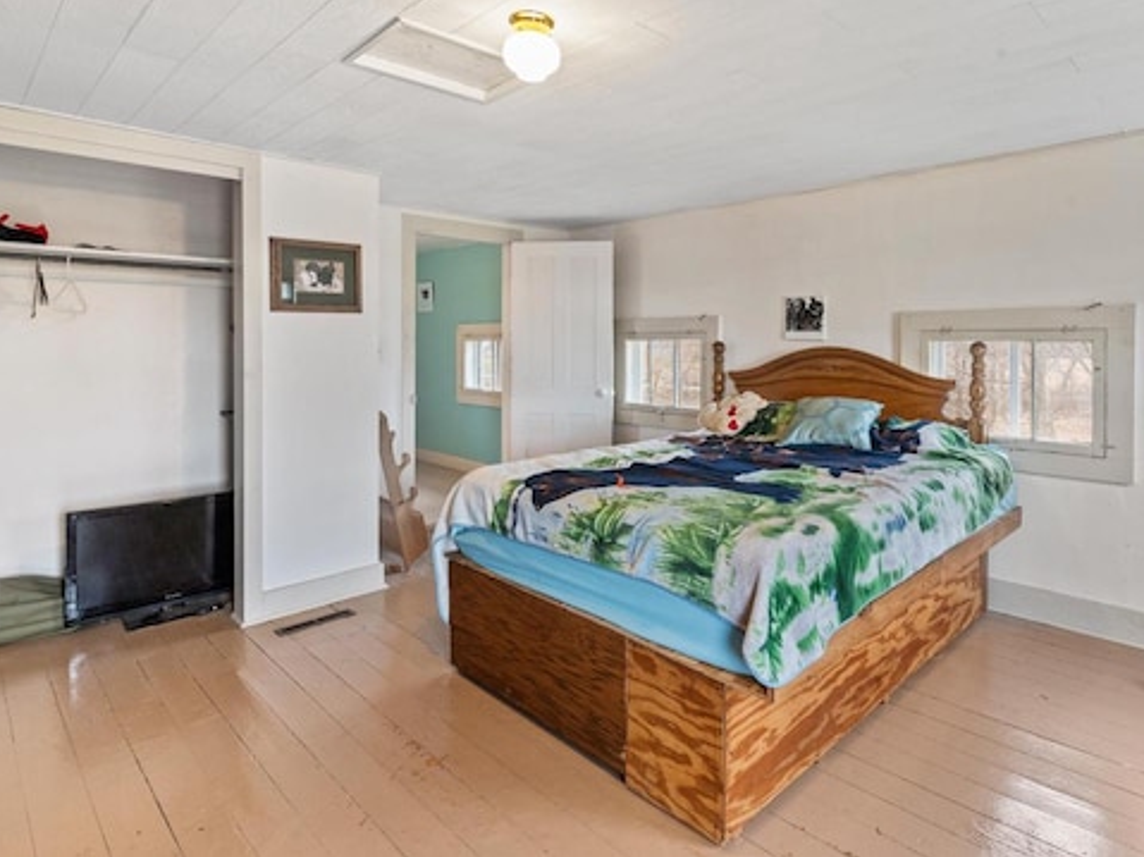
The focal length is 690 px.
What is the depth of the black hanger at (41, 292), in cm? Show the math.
Edges: (37, 259), (34, 318)
Physical size ≈ 28.6 cm
Size in the image = sqrt((37 - 34)^2 + (318 - 259)^2) = 59 px
Distance = focal length * physical size / size in the image = 690 * 28.6 / 59 = 334.5 cm
